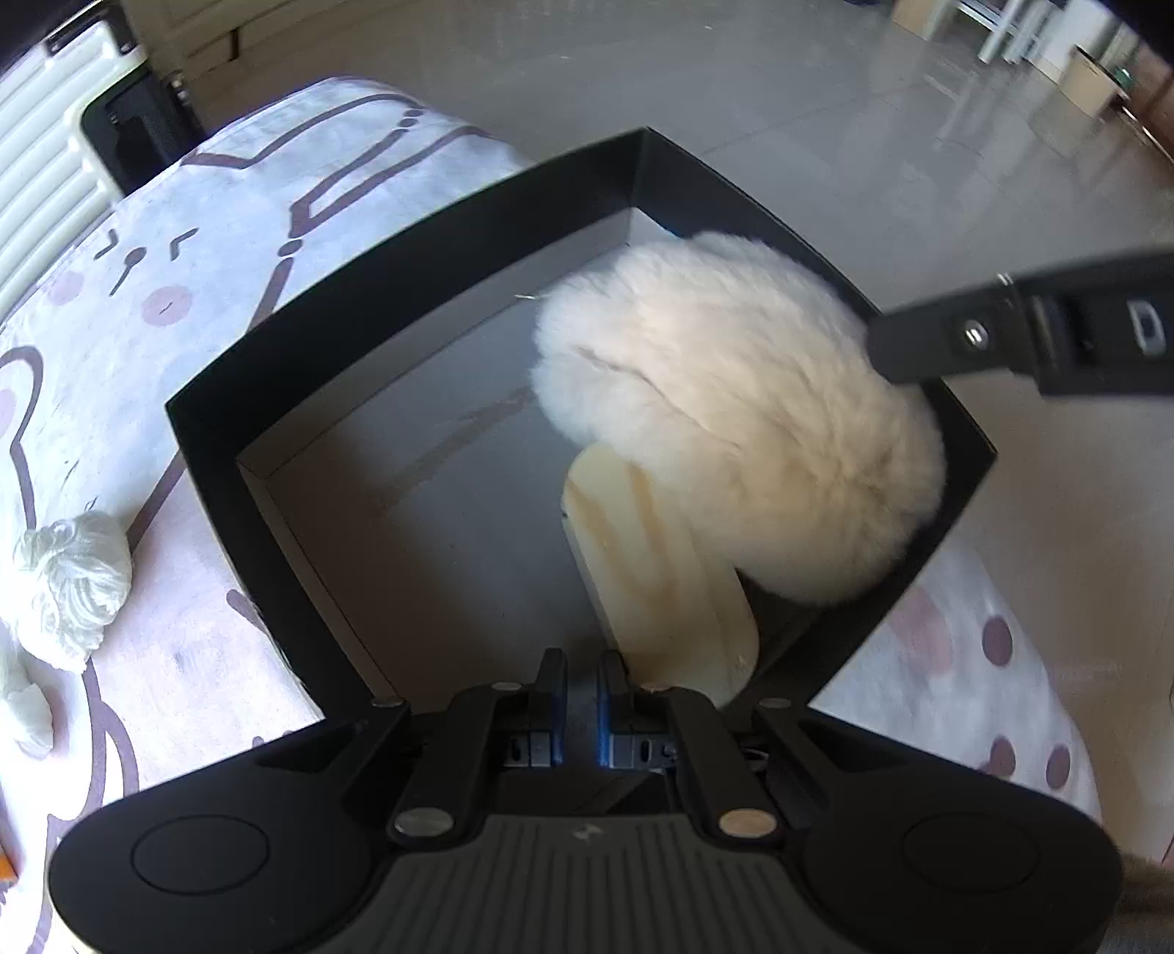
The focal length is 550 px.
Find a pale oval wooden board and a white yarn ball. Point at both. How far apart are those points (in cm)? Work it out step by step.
Pale oval wooden board: at (670, 604), depth ≈ 15.3 cm
White yarn ball: at (706, 356), depth ≈ 14.1 cm
Difference in the image plane ≈ 6.9 cm
Depth difference = 15.3 - 14.1 = 1.2 cm
Distance = √(difference in the image plane² + depth difference²) = √(6.9² + 1.2²) = 7.0 cm
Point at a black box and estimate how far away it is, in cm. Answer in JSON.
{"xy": [376, 468], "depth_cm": 19.4}
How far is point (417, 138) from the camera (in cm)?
25.4
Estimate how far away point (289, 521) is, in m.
0.186
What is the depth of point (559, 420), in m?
0.178
